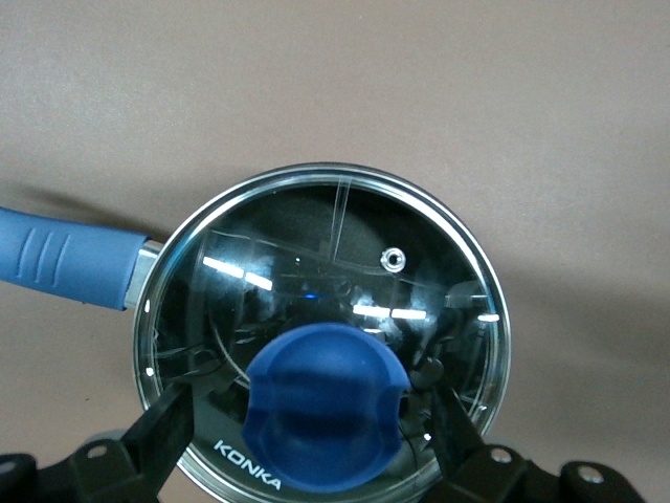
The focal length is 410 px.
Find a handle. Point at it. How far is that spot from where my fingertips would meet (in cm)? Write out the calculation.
Where the fingertips would meet: at (312, 409), depth ≈ 16.4 cm
Handle: at (69, 260), depth ≈ 17.6 cm
Ahead = object depth - fingertip depth = 17.6 - 16.4 = 1.2 cm
Right of the fingertips ≈ -10.7 cm
Down from the fingertips ≈ -6.0 cm
Distance = √(ahead² + right² + down²) = √(1.2² + (-10.7)² + (-6.0)²) = 12.3 cm
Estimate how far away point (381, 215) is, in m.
0.185
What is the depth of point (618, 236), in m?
0.271
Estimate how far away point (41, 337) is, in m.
0.264
